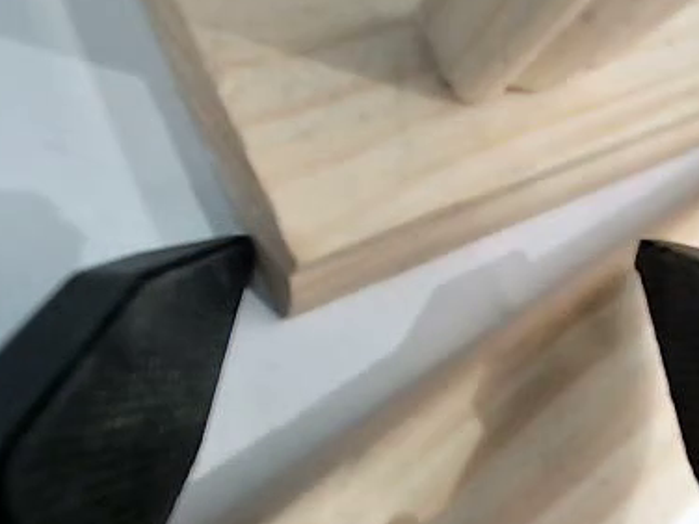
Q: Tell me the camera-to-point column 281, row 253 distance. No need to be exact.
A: 9 cm.
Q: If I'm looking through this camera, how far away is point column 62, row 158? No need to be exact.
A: 10 cm.
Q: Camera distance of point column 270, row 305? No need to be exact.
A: 10 cm.
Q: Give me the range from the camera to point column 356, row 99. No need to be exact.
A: 9 cm.
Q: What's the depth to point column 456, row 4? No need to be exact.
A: 9 cm.
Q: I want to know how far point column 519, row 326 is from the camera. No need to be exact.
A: 10 cm.
